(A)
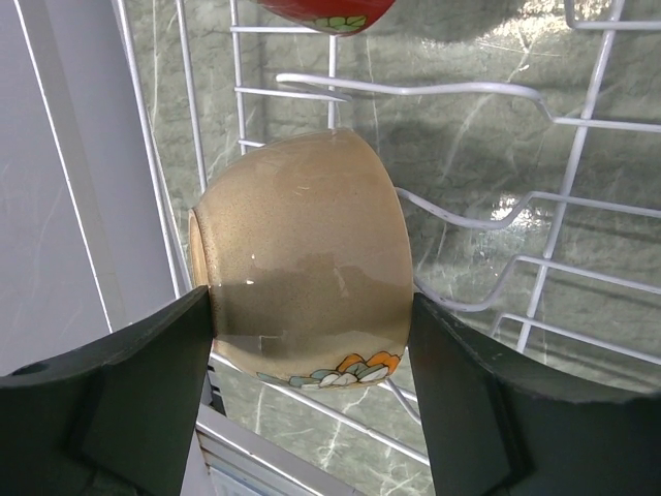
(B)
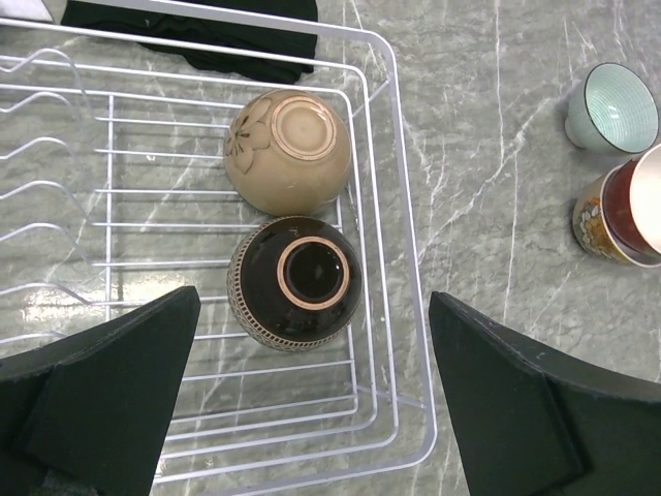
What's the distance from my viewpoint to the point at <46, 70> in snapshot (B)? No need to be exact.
roughly 34 cm
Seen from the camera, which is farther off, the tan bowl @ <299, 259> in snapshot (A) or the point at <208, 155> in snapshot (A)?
the point at <208, 155> in snapshot (A)
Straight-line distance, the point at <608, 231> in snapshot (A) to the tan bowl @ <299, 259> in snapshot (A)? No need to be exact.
roughly 14 cm
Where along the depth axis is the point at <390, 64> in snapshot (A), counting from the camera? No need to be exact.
roughly 20 cm
